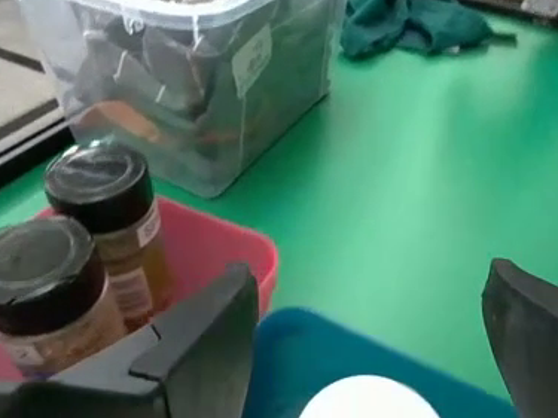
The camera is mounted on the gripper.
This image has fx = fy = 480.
nearer of the spot at pixel x=119, y=152 and the spot at pixel x=34, y=332: The spot at pixel x=34, y=332.
closest between the spot at pixel x=392, y=142 and the spot at pixel x=265, y=339: The spot at pixel x=265, y=339.
distance camera to the spot at pixel x=329, y=235: 0.348 meters.
the spot at pixel x=463, y=237 depth estimate: 0.345 meters.
straight-line distance the spot at pixel x=119, y=152 to the spot at pixel x=392, y=142: 0.269 meters.
